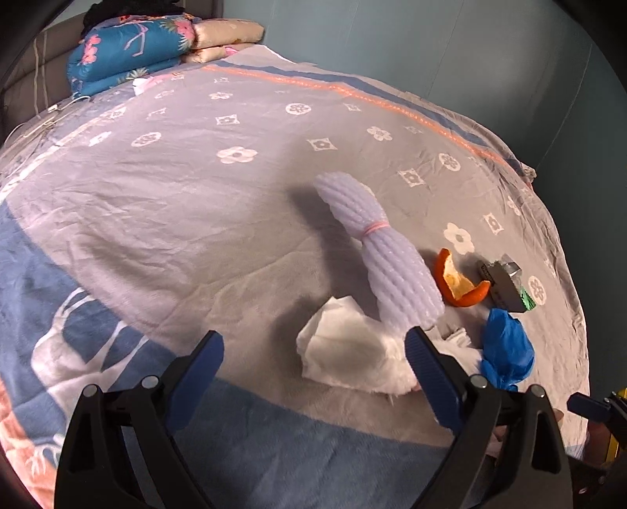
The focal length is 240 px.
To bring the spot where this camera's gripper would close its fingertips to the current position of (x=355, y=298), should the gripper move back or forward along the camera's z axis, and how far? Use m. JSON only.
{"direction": "forward", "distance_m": 0.039}

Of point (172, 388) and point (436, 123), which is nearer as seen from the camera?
point (172, 388)

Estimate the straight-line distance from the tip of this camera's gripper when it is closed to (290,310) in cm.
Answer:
2.9

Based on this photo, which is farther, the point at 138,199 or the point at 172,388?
the point at 138,199

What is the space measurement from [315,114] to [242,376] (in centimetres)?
40.9

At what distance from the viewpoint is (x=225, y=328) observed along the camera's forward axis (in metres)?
0.137

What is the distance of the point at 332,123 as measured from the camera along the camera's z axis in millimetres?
349

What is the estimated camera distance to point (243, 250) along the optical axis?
0.176 m

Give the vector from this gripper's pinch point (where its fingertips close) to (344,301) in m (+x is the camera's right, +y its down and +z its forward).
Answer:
(0.019, -0.013, 0.016)

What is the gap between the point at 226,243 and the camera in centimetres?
17.7

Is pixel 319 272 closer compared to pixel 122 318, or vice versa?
pixel 122 318

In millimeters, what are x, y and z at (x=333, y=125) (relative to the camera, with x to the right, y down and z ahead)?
(32, -230, 347)

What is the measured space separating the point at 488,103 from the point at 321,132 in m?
1.397

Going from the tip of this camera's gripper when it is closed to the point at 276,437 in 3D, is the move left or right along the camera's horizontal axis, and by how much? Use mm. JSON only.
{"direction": "left", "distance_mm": 20}

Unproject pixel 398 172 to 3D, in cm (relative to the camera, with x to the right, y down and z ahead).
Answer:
(11.6, -12.9, 30.0)

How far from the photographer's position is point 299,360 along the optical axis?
13.5 centimetres

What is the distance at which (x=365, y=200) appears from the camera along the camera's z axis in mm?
183

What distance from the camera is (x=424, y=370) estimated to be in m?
0.089

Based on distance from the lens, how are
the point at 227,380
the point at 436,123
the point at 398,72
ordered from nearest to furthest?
the point at 227,380 → the point at 436,123 → the point at 398,72

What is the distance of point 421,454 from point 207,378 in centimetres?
13.2

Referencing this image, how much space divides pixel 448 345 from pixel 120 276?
0.233 m

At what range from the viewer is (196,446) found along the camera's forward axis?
87 millimetres

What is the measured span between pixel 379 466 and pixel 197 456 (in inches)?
3.92

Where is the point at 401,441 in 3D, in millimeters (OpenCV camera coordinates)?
(52, 105, 109)

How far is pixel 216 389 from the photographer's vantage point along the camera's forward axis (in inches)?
4.41

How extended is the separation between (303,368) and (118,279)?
0.143 meters

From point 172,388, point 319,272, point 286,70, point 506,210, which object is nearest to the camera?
point 172,388
